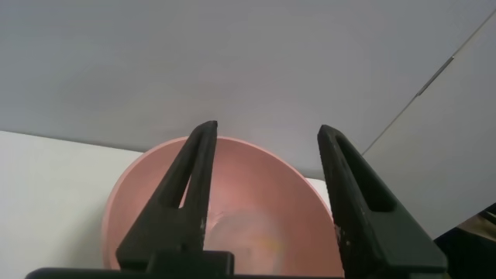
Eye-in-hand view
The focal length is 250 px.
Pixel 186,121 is 4 centimetres above the tabletop.
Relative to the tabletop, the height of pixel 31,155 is 0 centimetres.
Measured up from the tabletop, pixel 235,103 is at 7 centimetres.
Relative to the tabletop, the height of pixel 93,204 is 0 centimetres.
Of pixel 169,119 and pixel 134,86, pixel 169,119 is lower.
